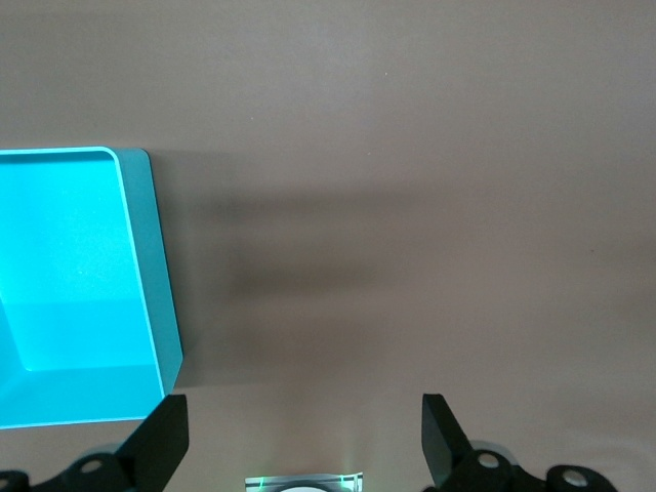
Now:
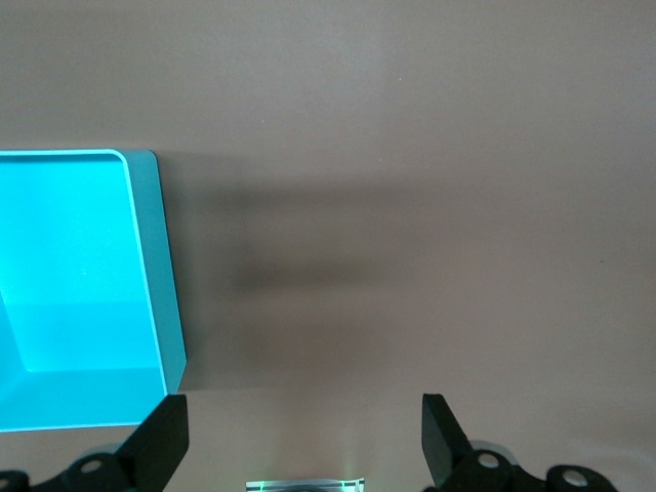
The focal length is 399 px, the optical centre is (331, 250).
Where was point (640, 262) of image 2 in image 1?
[633, 253]
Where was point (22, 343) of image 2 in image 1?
[20, 343]
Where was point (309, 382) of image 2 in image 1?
[305, 378]
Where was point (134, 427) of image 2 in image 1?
[133, 425]
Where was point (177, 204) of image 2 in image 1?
[170, 202]
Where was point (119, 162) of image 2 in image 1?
[111, 161]
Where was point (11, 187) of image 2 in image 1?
[7, 187]
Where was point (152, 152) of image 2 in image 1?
[144, 150]
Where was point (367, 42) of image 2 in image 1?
[354, 38]
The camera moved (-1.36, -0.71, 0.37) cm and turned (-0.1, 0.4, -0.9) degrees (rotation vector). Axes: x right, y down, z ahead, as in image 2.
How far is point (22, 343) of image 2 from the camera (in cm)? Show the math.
Match in image 1: (20, 343)
Lens distortion: small
Corrected for the turn = (20, 343) rotated by (0.1, -0.4, 0.9) degrees = (14, 338)
Shift in x = 14 - 22 = -8 px, too small to triangulate
Estimated depth ≈ 55.0 cm
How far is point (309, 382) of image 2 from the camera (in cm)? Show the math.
Match in image 1: (305, 378)
Lens distortion: small
Corrected for the turn = (305, 378) rotated by (0.1, -0.4, 0.9) degrees = (300, 377)
Shift in x = 300 - 309 = -9 px, too small to triangulate
Estimated depth ≈ 59.2 cm
